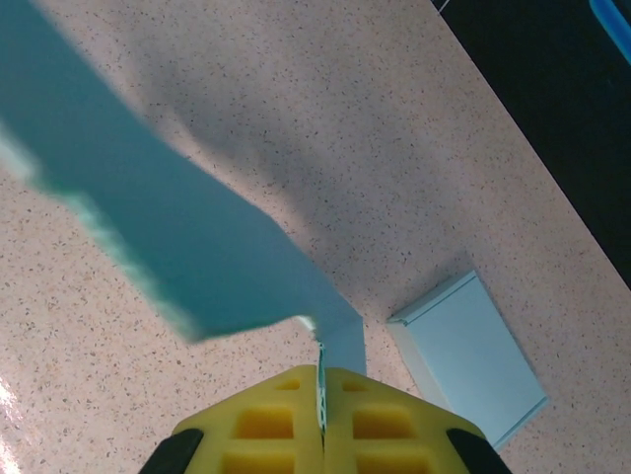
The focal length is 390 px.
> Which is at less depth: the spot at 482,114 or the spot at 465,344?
The spot at 465,344 is nearer.
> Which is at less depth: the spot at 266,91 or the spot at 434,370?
The spot at 434,370 is nearer.
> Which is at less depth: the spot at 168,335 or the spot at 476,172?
The spot at 168,335 is nearer.
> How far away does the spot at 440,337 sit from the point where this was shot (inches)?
15 inches, roughly.
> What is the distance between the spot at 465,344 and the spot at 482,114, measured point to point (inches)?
I get 12 inches.
